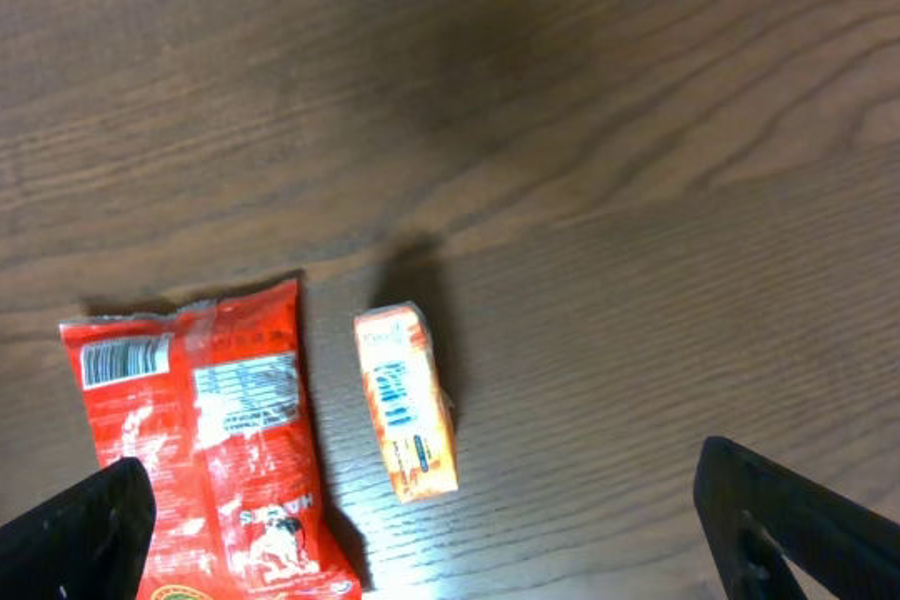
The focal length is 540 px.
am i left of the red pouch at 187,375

no

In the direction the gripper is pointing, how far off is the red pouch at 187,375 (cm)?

12.4 centimeters

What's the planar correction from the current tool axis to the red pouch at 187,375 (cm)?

9.6 centimeters to the left, then 5.6 centimeters down

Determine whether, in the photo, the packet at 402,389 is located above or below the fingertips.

above

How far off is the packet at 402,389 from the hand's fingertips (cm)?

11.3 centimeters

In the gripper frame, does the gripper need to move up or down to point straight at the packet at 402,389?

down

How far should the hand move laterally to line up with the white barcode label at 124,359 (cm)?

12.6 centimeters to the left

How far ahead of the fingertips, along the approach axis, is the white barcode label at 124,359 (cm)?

13.0 centimeters

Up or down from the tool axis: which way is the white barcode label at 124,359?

down

